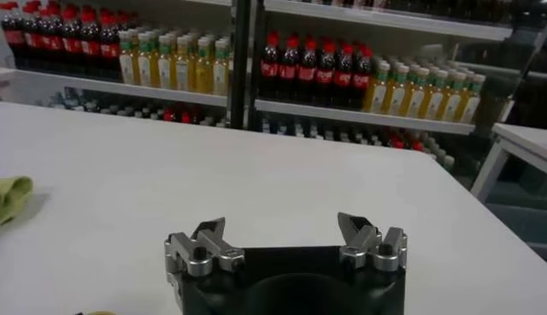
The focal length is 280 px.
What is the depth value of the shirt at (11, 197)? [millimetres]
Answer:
332 millimetres, roughly.
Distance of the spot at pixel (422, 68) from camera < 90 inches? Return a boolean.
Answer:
true
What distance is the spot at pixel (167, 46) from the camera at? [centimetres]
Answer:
104.8 centimetres.
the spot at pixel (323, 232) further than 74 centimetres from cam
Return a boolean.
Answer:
false
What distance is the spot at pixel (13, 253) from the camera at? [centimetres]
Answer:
Close to 27.8 centimetres.
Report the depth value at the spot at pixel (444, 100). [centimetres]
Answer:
Roughly 107.6 centimetres.
